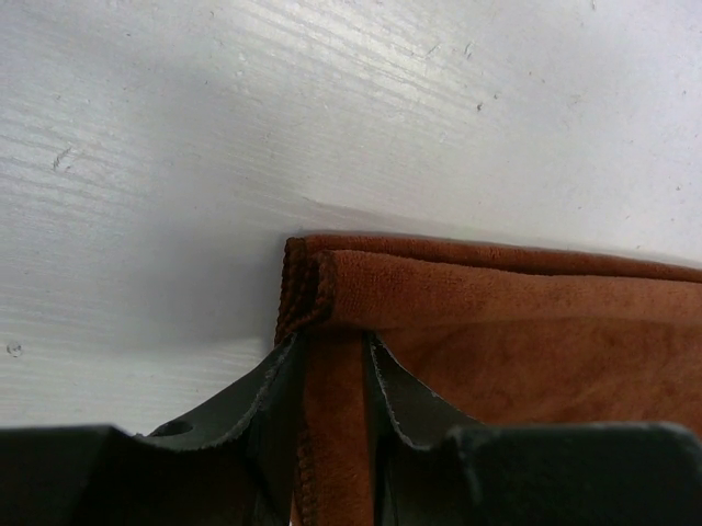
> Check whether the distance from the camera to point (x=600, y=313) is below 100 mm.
no
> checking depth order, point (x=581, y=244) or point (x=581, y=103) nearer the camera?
point (x=581, y=103)
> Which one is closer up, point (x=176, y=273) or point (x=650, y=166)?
point (x=176, y=273)
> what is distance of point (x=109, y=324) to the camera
134 mm
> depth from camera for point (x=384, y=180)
142 mm
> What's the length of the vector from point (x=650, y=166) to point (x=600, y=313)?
67 mm
